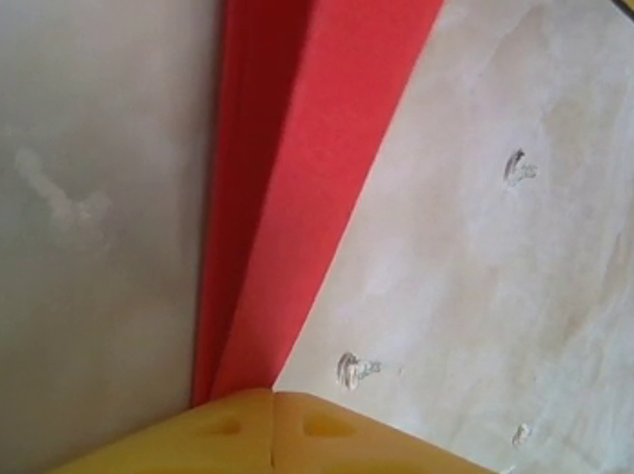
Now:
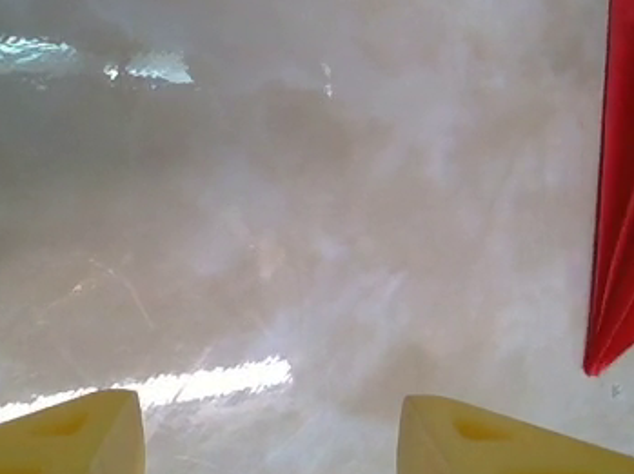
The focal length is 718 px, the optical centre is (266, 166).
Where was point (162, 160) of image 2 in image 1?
out of view
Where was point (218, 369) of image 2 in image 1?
out of view
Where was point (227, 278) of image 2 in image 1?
out of view
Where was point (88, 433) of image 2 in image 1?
on the gripper
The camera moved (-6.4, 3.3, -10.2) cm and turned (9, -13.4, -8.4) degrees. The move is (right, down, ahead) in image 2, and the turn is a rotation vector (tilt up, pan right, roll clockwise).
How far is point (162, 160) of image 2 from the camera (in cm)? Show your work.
Same point in image 1: out of view, so can't triangulate
Estimated depth ≈ 13.0 cm
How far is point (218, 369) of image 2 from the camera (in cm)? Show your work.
Same point in image 1: out of view, so can't triangulate
Estimated depth ≈ 14.4 cm
